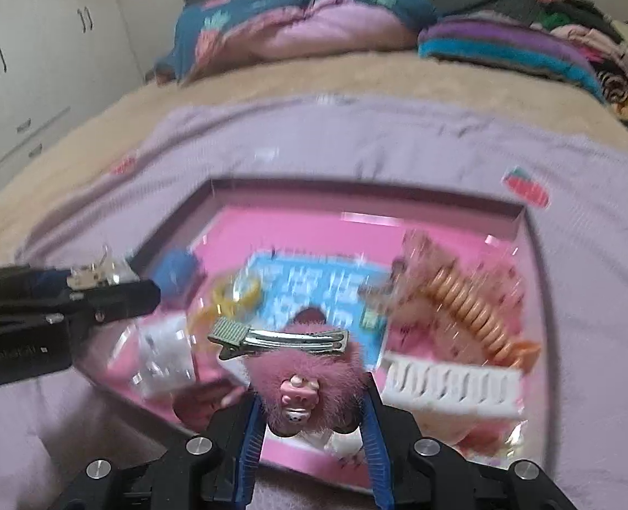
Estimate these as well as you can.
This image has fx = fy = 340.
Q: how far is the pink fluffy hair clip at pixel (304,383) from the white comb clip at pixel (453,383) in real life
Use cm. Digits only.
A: 8.3
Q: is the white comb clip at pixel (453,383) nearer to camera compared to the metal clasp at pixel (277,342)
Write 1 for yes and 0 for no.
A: 0
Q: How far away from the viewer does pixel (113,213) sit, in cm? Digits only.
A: 36.9
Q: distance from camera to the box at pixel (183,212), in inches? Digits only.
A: 11.9
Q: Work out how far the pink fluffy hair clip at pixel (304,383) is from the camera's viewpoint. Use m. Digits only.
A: 0.094
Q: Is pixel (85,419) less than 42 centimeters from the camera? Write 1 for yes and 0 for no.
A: 1
